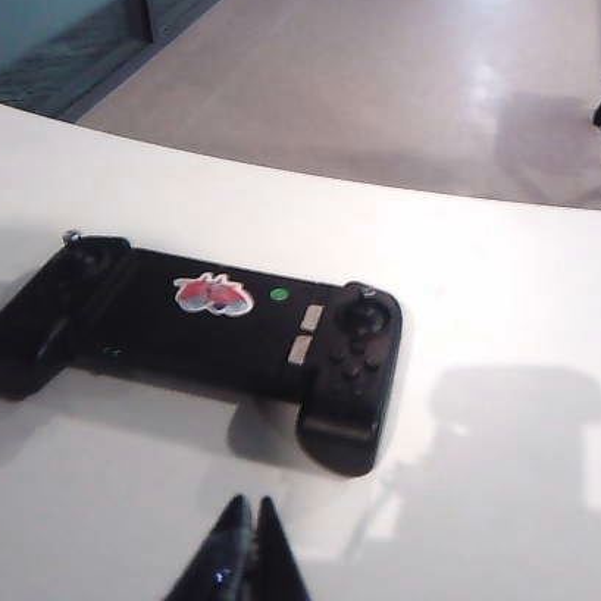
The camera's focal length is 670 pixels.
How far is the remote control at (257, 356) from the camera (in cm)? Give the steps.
Physical size ≈ 21.2 cm
Edge pixels: (14, 299), (390, 387)
Apparent size = √((390 − 14)² + (387 − 299)²) = 386 px
Depth = focal length × physical size / apparent size = 670 × 21.2 / 386 = 36.8 cm
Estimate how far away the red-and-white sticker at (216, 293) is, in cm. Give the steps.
Physical size ≈ 4.4 cm
Edge pixels: (179, 290), (252, 297)
Apparent size = √((252 − 179)² + (297 − 290)²) = 73 px
Depth = focal length × physical size / apparent size = 670 × 4.4 / 73 = 40.4 cm
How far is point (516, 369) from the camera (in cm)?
38.4
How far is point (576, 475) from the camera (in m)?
0.333
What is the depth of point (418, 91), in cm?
216.2
